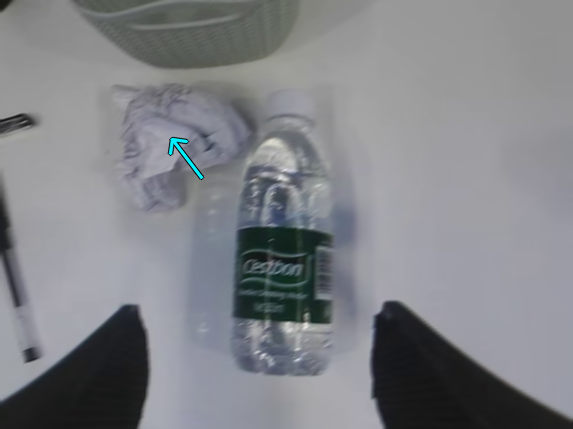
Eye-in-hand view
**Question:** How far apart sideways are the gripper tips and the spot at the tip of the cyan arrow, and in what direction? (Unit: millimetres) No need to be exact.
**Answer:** left: 50 mm

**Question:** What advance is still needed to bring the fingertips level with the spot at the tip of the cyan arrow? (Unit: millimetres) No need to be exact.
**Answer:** 201 mm

